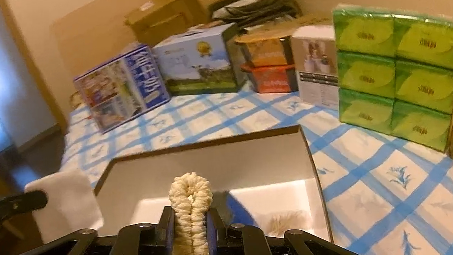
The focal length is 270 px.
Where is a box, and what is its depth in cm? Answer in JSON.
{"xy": [126, 86], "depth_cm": 86.9}
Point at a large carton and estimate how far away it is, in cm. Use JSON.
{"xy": [174, 11], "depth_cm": 131.8}
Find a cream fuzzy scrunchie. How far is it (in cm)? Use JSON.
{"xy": [190, 192], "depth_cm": 15.0}
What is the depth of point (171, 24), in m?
1.295
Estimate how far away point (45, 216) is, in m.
0.217
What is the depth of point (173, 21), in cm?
129.5
